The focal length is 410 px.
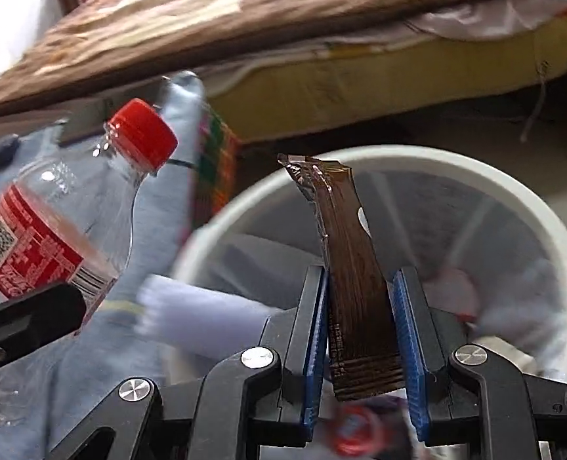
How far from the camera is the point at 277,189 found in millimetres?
291

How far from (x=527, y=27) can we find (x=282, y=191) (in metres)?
0.70

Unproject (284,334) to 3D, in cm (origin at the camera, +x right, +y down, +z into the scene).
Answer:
(0.0, 2.4, 9.3)

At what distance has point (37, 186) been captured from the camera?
0.13m

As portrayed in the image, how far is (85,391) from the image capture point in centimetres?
21.4

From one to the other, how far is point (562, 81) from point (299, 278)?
0.85 meters

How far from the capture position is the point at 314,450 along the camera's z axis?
0.24 metres

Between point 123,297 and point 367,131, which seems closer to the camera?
point 123,297

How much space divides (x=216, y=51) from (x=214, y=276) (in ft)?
1.96

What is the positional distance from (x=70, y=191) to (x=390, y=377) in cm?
12.5

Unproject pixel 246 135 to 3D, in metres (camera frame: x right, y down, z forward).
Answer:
(-0.079, -0.192, 0.822)

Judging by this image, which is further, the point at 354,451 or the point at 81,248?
the point at 354,451

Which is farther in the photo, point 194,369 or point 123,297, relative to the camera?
point 123,297

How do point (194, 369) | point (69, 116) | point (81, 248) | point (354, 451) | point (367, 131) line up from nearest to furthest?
point (81, 248)
point (194, 369)
point (354, 451)
point (69, 116)
point (367, 131)

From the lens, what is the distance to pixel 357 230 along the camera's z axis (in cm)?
12.6

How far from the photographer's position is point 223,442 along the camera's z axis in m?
0.06

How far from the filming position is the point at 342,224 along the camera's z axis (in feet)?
0.42

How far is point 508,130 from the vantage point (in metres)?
0.96

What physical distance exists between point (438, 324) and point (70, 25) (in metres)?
1.63

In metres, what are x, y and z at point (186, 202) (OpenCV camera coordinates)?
(-0.085, -0.023, 0.348)

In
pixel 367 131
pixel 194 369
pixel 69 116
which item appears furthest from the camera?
pixel 367 131

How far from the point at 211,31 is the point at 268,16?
0.396ft

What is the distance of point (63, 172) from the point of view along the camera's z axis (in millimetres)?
137
